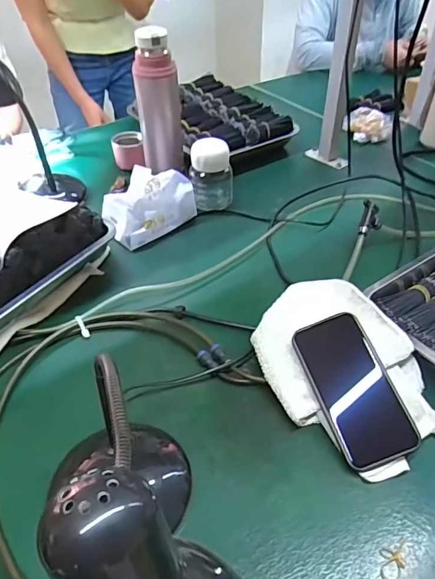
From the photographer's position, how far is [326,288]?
592 millimetres

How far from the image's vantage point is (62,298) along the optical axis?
65.4cm

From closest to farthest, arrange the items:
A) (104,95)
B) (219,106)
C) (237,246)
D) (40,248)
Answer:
(40,248) → (237,246) → (219,106) → (104,95)

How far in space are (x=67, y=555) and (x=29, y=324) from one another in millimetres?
473

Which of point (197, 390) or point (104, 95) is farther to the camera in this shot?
point (104, 95)

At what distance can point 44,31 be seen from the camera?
1.281 metres

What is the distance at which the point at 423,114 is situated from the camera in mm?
978

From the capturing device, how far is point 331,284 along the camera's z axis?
60.0cm

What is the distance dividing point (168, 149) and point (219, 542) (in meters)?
0.665

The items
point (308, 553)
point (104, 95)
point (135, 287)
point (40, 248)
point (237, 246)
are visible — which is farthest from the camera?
point (104, 95)

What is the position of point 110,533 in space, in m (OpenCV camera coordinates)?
(-0.045, 0.103, 0.187)

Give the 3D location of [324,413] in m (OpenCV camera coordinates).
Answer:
(0.115, 0.133, 0.478)

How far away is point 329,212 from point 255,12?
1864mm

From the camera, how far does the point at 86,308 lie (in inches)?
24.61

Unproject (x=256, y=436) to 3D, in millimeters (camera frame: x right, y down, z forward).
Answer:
(41, 159, 479)

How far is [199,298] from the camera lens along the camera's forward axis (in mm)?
635

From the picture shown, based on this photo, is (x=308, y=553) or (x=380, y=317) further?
(x=380, y=317)

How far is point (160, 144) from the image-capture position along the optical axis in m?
0.840

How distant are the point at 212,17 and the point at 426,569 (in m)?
2.645

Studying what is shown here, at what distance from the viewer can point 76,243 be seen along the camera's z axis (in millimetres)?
649

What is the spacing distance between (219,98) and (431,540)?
0.950m

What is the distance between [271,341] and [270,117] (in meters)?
0.605

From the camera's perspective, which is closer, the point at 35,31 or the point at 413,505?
the point at 413,505
